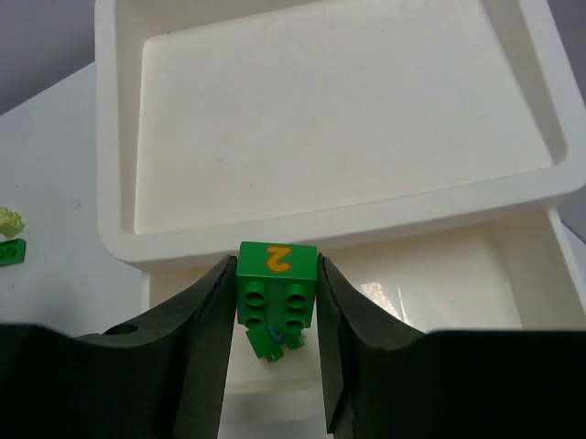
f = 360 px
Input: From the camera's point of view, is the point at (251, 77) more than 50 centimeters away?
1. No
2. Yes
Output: 1
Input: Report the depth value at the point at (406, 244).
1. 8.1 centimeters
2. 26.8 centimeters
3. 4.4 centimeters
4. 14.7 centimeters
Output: 2
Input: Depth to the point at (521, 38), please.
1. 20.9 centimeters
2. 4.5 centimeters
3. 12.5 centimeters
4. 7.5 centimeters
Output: 1
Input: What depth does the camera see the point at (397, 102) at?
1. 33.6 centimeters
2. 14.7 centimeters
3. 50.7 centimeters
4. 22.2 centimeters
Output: 4
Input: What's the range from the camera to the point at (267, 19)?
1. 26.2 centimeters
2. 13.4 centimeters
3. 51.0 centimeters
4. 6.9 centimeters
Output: 1
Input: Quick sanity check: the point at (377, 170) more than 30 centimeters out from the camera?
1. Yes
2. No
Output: 2
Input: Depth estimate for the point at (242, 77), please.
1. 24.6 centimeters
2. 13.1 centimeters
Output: 1
